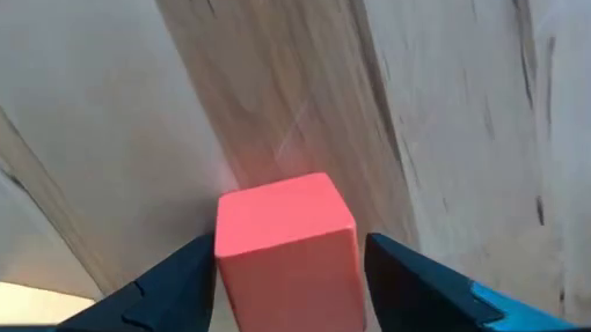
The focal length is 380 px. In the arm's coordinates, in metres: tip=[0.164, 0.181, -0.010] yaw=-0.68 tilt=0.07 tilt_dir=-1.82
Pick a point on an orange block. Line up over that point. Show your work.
Orange block: pixel (286, 231)
Spot straight below the gripper: (295, 248)
Gap right in the picture ≈ -0.004 m
Gap up in the picture ≈ 0.020 m
Picture right, in the arm's axes = (cos(yaw), sin(yaw)) = (cos(-0.68), sin(-0.68)) = (0.778, -0.629)
Picture up, in the arm's axes = (-sin(yaw), cos(yaw)) = (0.629, 0.778)
Move = gap right · picture right + gap up · picture up = -0.004 · (0.778, -0.629) + 0.020 · (0.629, 0.778) = (0.009, 0.018) m
Target = tip + move = (0.164, 0.181) + (0.009, 0.018) = (0.173, 0.199) m
Distance to move = √(0.009² + 0.018²) = 0.02012 m
Already lined up (within 0.02 m)? 0.02012 ≥ 0.02, so no
